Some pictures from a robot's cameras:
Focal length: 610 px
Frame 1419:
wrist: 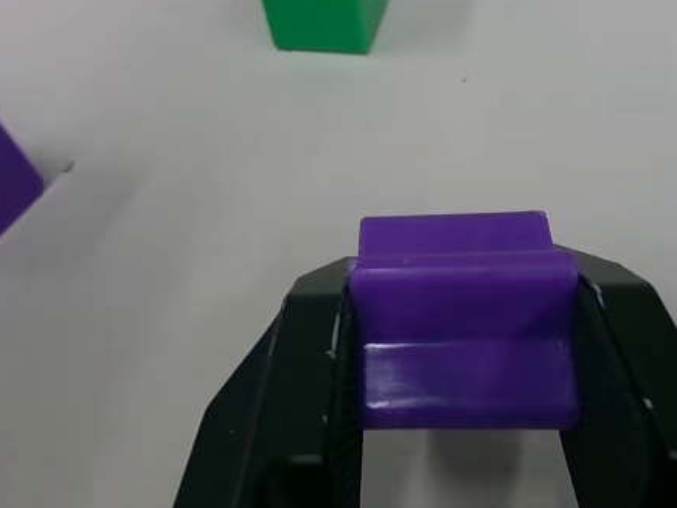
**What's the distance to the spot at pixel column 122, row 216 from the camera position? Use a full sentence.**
From where the picture was taken, the spot at pixel column 122, row 216 is about 14.8 centimetres away.

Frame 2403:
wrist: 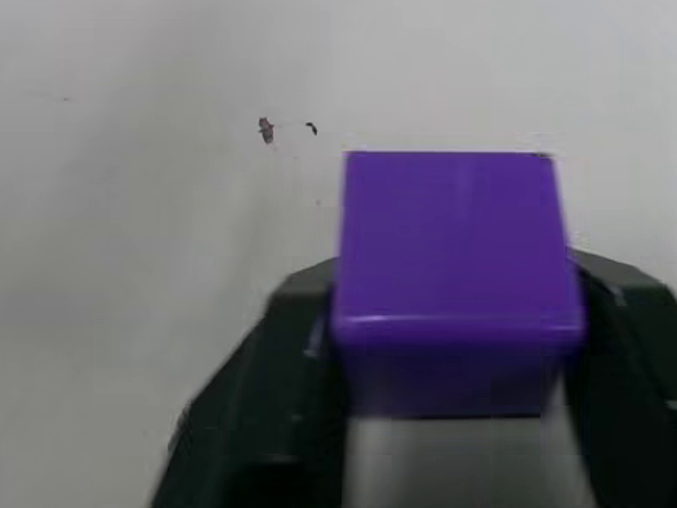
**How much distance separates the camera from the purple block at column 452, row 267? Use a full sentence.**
The camera is separated from the purple block at column 452, row 267 by 7.3 centimetres.

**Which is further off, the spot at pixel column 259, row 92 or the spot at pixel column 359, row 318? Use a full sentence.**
Checking the spot at pixel column 259, row 92 against the spot at pixel column 359, row 318, the farther from the camera turns out to be the spot at pixel column 259, row 92.

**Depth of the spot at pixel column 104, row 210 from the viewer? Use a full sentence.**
The spot at pixel column 104, row 210 is at a depth of 11.9 centimetres.

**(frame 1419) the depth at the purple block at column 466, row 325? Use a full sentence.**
The purple block at column 466, row 325 has a depth from the camera of 8.0 centimetres.

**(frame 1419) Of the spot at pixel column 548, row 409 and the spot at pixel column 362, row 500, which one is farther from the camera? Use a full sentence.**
Between the spot at pixel column 362, row 500 and the spot at pixel column 548, row 409, the one lying at greater depth is the spot at pixel column 362, row 500.

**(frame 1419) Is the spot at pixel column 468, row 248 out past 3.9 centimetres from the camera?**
Yes.

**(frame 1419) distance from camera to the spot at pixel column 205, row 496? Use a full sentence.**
The distance from the camera to the spot at pixel column 205, row 496 is 6.0 centimetres.

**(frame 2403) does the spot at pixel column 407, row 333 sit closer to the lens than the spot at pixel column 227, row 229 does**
Yes.

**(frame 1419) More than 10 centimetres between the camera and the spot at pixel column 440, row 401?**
No.

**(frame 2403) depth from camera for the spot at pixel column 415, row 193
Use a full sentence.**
From the lens, the spot at pixel column 415, row 193 is about 7.9 centimetres away.

